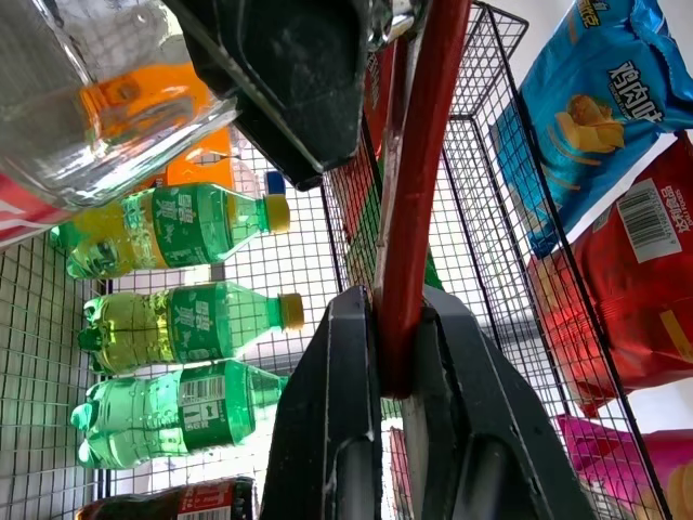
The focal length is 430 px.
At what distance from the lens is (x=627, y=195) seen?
0.257 m

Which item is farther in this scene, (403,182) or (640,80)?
(640,80)

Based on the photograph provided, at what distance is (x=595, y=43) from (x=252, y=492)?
361mm

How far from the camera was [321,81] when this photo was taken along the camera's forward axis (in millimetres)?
61

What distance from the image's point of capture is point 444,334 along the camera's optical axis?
73 mm

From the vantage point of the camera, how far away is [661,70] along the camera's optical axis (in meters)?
0.251

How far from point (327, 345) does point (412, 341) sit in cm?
1.5

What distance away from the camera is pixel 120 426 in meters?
0.272

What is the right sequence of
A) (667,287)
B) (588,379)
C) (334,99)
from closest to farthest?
(334,99)
(667,287)
(588,379)

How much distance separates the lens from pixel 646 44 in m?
0.254

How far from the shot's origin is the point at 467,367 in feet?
0.218

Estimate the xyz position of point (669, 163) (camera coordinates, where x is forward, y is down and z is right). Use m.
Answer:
(0.238, -0.054, 0.184)

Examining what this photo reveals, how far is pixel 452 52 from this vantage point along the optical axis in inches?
2.63

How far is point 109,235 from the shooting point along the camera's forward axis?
0.928 feet

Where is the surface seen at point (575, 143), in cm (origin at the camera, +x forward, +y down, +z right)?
(29.3, -7.9, 16.1)

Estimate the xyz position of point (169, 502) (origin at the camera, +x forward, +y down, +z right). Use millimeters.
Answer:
(262, 151, -107)

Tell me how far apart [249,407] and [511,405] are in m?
0.254

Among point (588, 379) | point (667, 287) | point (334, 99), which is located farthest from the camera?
point (588, 379)

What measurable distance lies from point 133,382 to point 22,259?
10.7 cm

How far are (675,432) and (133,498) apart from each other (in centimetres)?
35.9

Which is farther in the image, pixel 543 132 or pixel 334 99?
pixel 543 132

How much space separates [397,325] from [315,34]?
4.8cm
